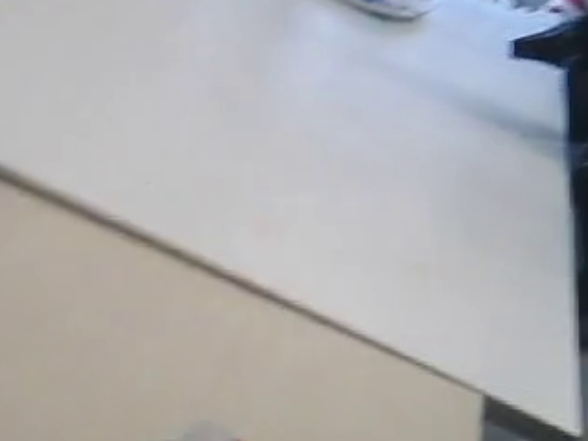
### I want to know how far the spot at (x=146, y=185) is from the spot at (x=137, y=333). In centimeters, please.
About 21.2 centimeters, straight-line.

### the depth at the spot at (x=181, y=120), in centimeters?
About 99.4 centimeters from the camera.

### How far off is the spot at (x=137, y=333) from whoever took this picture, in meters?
I'd estimate 0.669 meters.

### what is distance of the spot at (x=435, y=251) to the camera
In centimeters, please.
Looks like 94.2 centimeters.

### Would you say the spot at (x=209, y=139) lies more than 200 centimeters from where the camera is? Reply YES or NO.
NO

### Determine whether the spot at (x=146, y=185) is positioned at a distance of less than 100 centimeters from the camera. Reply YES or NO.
YES

